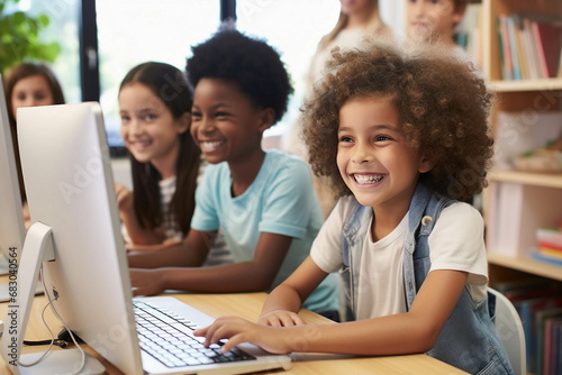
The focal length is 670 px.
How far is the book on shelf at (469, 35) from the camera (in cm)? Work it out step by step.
Edge pixels: (479, 2), (479, 68)
Real size ≈ 26.9 cm
Size in pixels = 68 - 2 = 66 px
Distance from the camera = focal length × real size / size in pixels = 670 × 26.9 / 66 = 273.1 cm
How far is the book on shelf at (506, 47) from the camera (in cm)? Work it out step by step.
Edge pixels: (501, 14), (509, 80)
Real size ≈ 23.5 cm
Size in pixels = √((509 - 501)² + (80 - 14)²) = 66 px
Distance from the camera = focal length × real size / size in pixels = 670 × 23.5 / 66 = 238.6 cm
